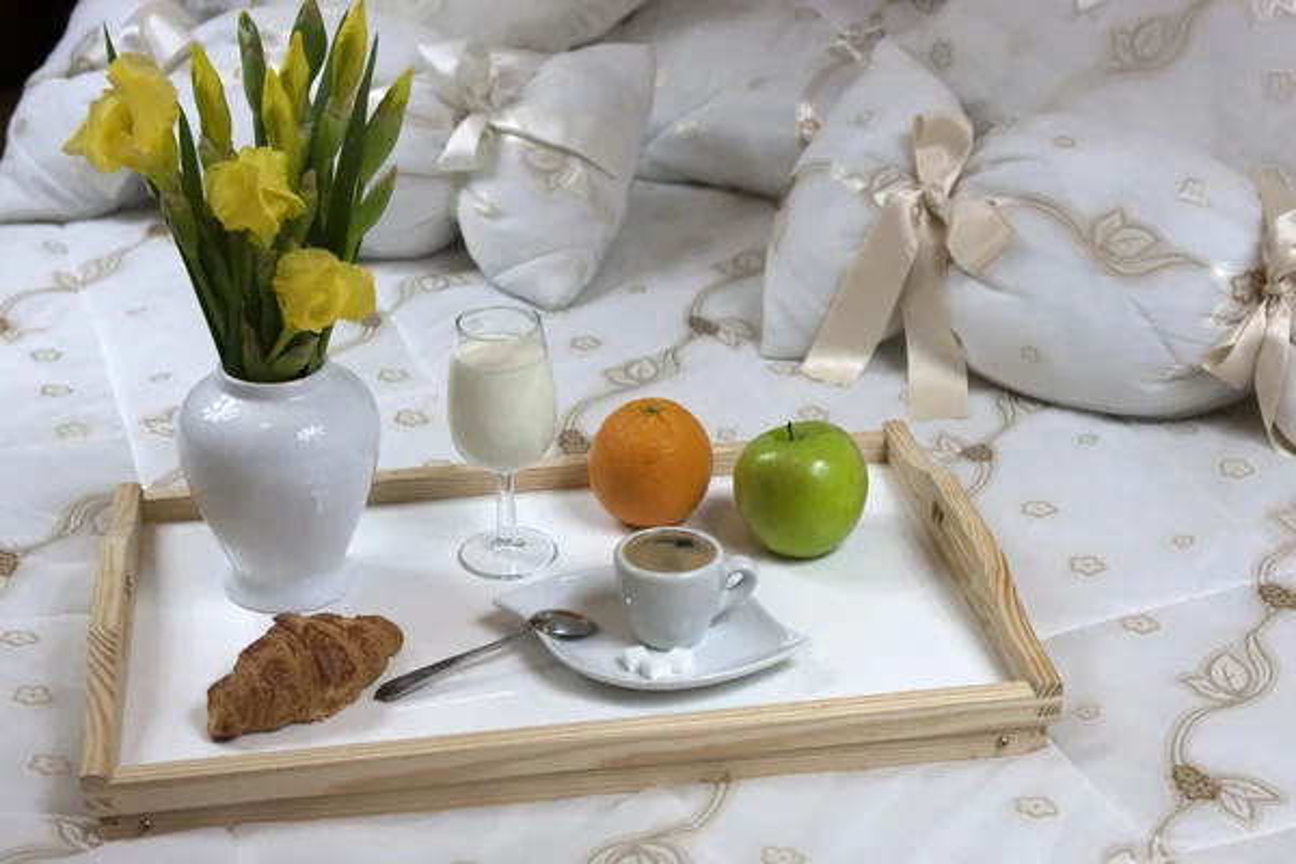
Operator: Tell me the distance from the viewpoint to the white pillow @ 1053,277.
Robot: Estimated at 5.6 feet.
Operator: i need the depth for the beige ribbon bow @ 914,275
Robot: The camera is 5.8 feet from the beige ribbon bow @ 914,275.
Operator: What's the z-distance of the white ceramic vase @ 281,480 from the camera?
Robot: 4.4 feet from the camera.
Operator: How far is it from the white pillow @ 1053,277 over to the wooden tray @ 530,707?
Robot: 2.0 feet
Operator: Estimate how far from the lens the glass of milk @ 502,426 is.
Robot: Depth: 4.6 feet.
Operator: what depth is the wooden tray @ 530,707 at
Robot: 4.3 feet or so.
